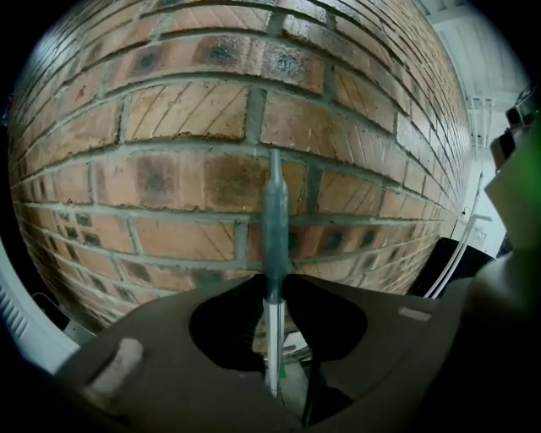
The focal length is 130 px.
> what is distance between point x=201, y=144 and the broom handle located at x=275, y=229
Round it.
~0.09 metres
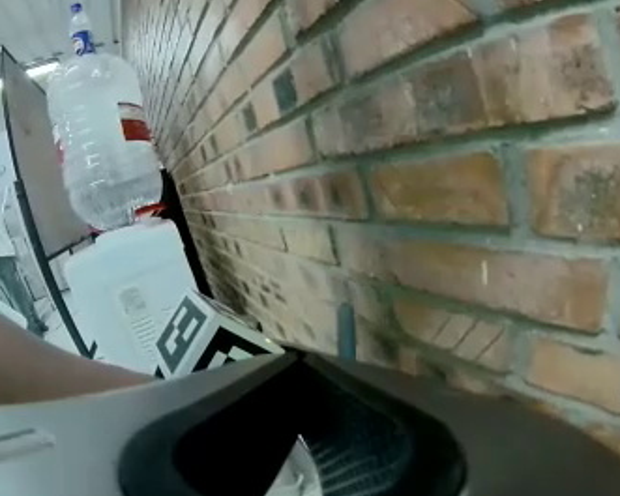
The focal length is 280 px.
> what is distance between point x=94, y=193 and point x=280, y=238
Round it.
~0.50 metres
